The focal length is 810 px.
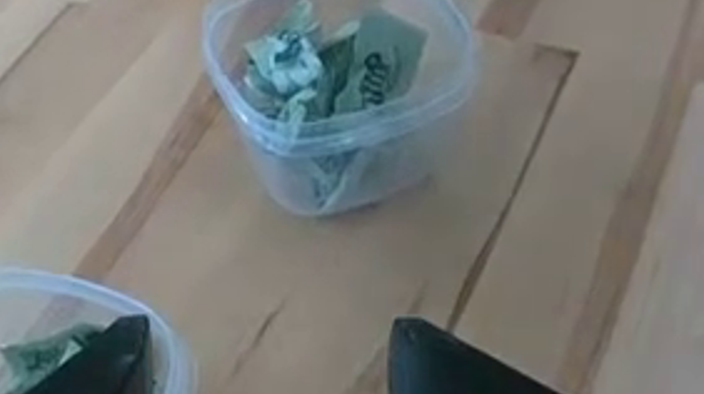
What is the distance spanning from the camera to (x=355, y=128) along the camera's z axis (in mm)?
258

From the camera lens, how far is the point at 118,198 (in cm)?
30.7

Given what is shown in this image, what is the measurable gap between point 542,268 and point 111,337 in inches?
8.33

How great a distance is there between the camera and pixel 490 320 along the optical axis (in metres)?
0.273

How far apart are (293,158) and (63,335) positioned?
0.306 feet

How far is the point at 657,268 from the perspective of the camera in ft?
0.937

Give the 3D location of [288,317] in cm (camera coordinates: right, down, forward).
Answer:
(-2.2, 4.1, 27.4)

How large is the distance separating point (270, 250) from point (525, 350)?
9.1cm

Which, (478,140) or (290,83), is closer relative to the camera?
(290,83)

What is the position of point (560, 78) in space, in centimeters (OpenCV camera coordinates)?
(8.0, -4.7, 34.3)

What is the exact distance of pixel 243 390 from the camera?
25.7cm

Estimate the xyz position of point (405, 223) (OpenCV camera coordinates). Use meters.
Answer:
(0.018, 0.010, 0.298)

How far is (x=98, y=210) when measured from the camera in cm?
30.3

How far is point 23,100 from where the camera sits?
34.3 cm

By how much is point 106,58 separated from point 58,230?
0.321ft

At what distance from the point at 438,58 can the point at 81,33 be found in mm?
172

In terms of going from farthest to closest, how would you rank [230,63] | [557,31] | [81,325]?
[557,31] → [230,63] → [81,325]

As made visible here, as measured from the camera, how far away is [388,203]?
0.304 m

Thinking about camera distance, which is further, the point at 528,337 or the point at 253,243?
the point at 253,243

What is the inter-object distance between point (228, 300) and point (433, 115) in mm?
92

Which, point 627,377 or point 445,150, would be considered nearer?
point 627,377

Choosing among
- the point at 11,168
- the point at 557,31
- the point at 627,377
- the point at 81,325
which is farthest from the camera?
the point at 557,31

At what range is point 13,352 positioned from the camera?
20.9cm
